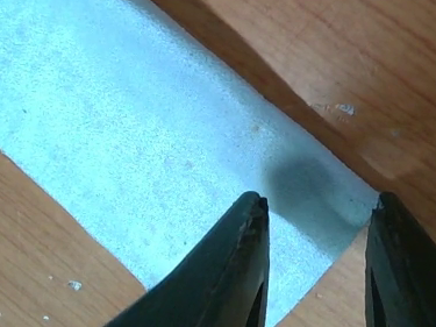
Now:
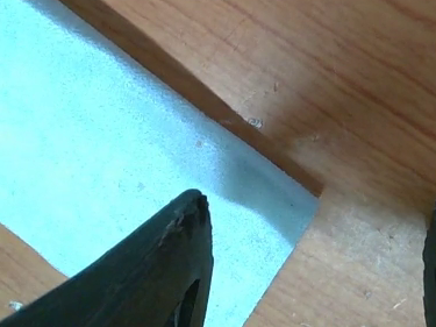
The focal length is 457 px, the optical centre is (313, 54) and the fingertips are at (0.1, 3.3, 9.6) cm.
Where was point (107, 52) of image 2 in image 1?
[161, 25]
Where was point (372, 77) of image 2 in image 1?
out of view
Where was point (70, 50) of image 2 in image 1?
[120, 19]
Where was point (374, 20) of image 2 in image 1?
out of view
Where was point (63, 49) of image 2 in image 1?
[113, 17]
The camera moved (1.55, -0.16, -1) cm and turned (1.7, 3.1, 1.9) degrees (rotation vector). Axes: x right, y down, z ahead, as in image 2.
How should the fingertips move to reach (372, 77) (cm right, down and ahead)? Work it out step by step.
In image 1: out of view, so can't triangulate
Estimated depth ~ 9.4 cm
Right of the camera = (x - centre x) * depth / focal length = (372 - 313) * 9.4 / 457 = 1.2 cm
Down from the camera = (y - centre y) * depth / focal length = (77 - 54) * 9.4 / 457 = 0.5 cm
From the fingertips = (right, down, depth) - fingertips = (1.2, 0.5, 9.4) - (0.1, 3.3, 9.6) = (1.1, -2.8, -0.2) cm
Between the fingers? no
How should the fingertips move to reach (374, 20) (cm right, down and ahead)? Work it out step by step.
In image 1: out of view, so can't triangulate
Estimated depth ~ 9.2 cm
Right of the camera = (x - centre x) * depth / focal length = (374 - 313) * 9.2 / 457 = 1.2 cm
Down from the camera = (y - centre y) * depth / focal length = (20 - 54) * 9.2 / 457 = -0.7 cm
From the fingertips = (right, down, depth) - fingertips = (1.2, -0.7, 9.2) - (0.1, 3.3, 9.6) = (1.1, -4.0, -0.4) cm
Between the fingers? no
